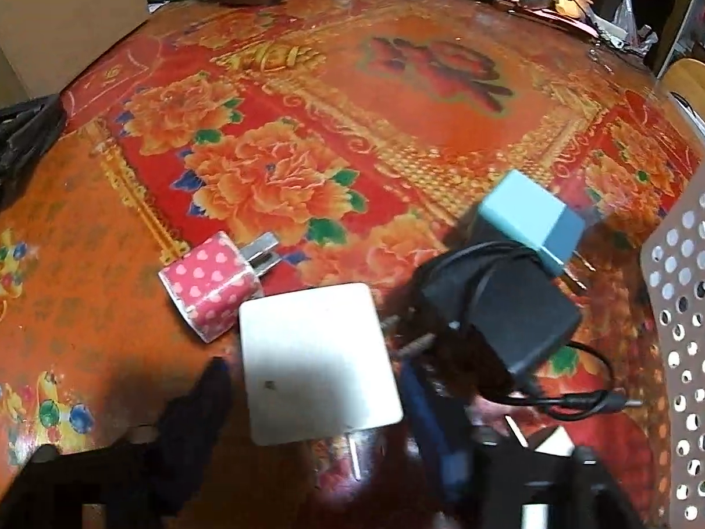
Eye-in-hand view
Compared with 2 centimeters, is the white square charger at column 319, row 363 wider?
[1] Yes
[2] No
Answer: [1] Yes
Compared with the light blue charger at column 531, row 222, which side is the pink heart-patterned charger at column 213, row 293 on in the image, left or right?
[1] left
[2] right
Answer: [1] left
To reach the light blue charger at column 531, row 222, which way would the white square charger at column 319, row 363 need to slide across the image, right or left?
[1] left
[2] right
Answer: [2] right
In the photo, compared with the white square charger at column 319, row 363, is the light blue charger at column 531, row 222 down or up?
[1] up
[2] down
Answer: [1] up
